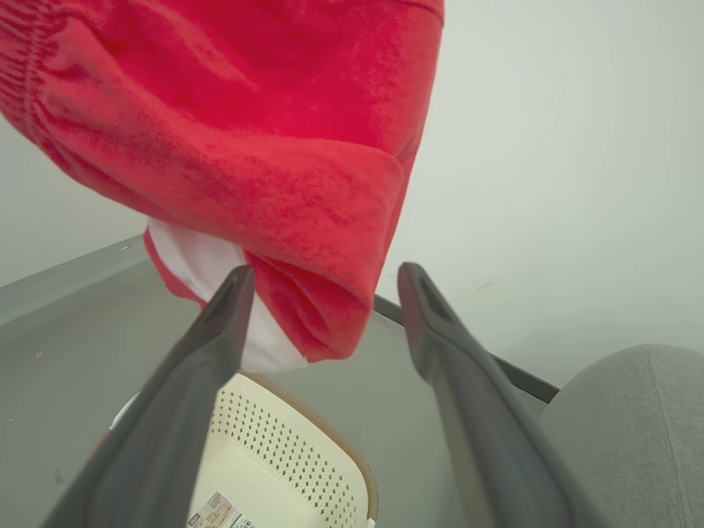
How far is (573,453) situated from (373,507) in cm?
24.1

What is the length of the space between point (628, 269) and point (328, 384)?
23.04 inches

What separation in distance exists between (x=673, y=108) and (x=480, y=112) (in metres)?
0.269

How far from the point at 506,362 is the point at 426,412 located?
0.216 meters

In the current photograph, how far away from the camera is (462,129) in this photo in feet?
2.379

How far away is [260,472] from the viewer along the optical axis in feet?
1.784

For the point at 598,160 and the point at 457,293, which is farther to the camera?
the point at 457,293

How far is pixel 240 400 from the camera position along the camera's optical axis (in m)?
0.524

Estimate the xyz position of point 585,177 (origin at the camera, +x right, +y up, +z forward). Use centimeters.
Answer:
(38.9, 14.4, 66.4)

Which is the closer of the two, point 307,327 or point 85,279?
point 307,327

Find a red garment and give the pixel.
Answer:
(247, 147)

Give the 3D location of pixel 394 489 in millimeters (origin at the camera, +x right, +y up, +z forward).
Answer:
(75, -387, 606)

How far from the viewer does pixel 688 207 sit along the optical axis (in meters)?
0.612

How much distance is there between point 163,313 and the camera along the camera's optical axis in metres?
0.796

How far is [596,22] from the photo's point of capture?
23.13 inches

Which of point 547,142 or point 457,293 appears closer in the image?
point 547,142

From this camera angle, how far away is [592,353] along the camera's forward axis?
0.758m

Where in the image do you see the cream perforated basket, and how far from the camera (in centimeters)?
(283, 446), 52.2 centimeters

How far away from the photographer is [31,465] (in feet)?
1.508
